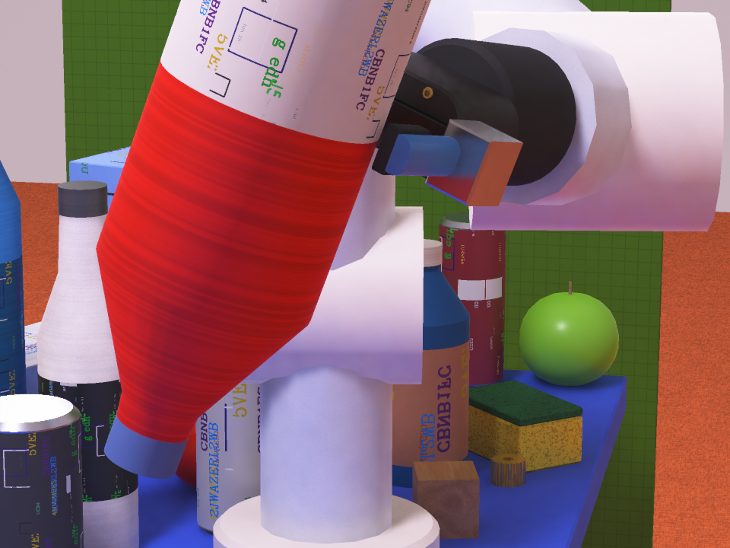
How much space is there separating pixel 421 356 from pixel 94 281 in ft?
0.699

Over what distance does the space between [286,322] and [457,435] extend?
69.3 centimetres

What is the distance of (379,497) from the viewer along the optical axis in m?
1.316

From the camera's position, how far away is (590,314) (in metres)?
1.740

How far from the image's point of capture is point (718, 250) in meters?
5.504

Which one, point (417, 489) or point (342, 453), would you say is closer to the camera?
point (342, 453)

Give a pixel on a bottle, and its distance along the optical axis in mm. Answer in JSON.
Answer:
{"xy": [238, 199], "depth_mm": 812}

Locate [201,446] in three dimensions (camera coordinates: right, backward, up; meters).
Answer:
(-0.103, -1.411, -0.109)

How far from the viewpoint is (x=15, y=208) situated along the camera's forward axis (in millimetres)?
1515

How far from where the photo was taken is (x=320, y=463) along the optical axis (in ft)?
4.248

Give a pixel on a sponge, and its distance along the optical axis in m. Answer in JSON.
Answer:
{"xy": [524, 425], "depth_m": 1.540}

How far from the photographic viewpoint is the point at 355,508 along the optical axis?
51.35 inches

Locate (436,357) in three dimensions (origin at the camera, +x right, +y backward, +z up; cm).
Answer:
(4.8, -149.9, -5.6)

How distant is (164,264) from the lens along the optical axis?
82.2 cm

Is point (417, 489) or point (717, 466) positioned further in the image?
point (717, 466)

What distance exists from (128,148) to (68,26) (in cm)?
46.3

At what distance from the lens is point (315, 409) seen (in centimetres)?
128.8

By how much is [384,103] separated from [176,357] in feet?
0.404
